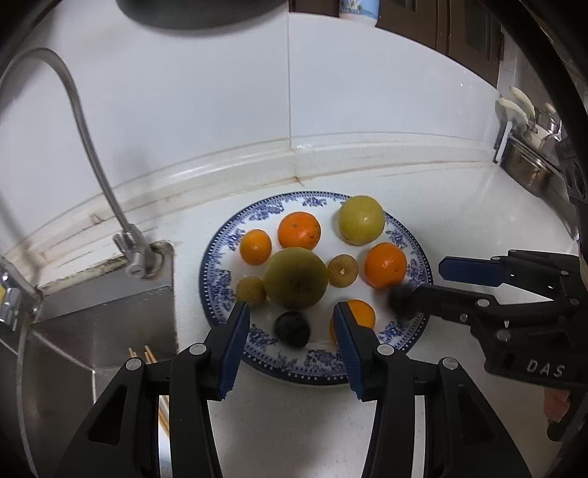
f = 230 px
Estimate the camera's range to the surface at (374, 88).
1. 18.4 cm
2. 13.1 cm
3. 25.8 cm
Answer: 3
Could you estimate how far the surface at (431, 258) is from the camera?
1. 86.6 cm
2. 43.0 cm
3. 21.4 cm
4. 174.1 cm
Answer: 3
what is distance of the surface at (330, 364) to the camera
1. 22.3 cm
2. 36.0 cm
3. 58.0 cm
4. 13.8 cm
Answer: 4
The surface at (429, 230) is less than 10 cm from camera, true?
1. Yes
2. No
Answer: 2
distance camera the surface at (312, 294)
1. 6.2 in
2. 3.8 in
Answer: 1
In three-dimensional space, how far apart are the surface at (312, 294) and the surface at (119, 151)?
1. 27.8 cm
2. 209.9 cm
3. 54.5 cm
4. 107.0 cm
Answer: 1
